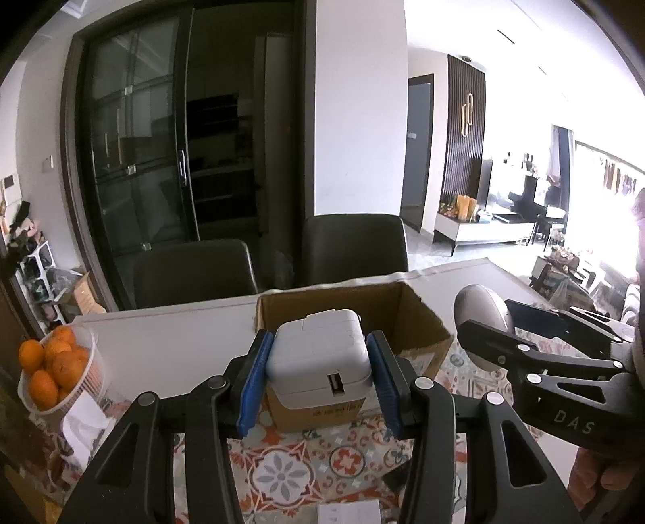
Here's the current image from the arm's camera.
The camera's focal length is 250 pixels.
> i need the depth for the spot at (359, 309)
15.6 in
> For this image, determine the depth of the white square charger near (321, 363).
3.7 in
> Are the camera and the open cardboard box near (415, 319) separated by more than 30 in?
no
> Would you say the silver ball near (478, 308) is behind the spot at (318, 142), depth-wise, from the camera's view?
no
